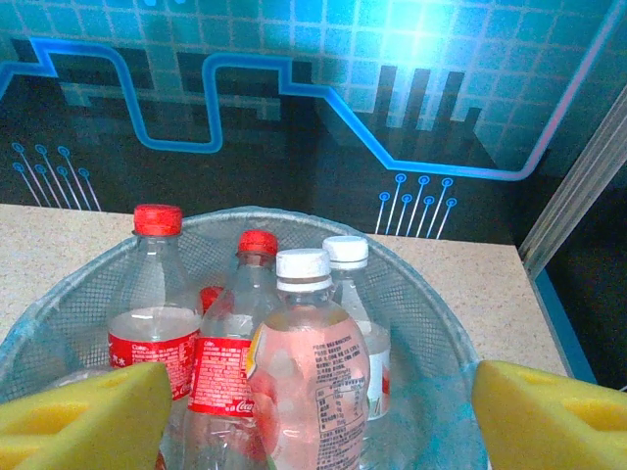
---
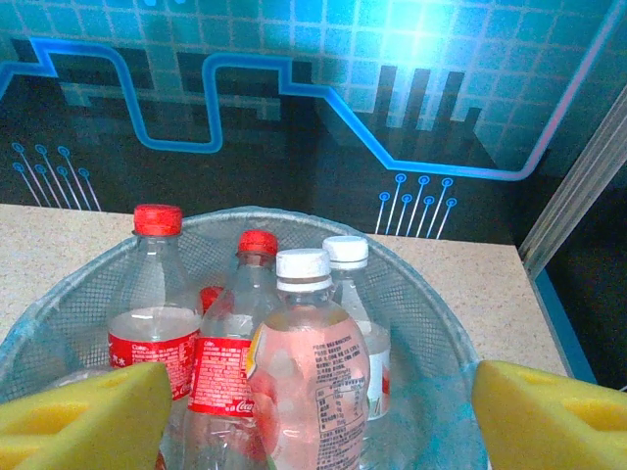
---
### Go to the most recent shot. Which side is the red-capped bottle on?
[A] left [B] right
[A]

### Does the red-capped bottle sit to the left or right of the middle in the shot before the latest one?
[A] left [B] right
[A]

